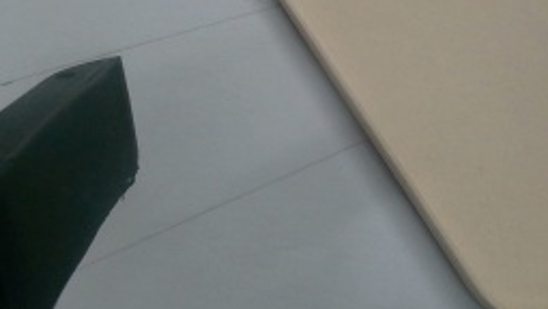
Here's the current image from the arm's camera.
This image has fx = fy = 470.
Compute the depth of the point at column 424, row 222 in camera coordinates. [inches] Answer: Approximately 8.0 in.
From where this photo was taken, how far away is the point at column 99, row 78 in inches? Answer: Approximately 3.2 in.
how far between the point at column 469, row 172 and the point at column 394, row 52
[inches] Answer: Approximately 3.0 in.
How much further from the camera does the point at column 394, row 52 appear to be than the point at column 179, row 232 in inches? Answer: Approximately 2.0 in.
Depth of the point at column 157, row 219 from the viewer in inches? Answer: Approximately 7.6 in.
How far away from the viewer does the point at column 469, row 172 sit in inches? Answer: Approximately 8.4 in.
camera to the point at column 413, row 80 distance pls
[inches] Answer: Approximately 9.2 in.
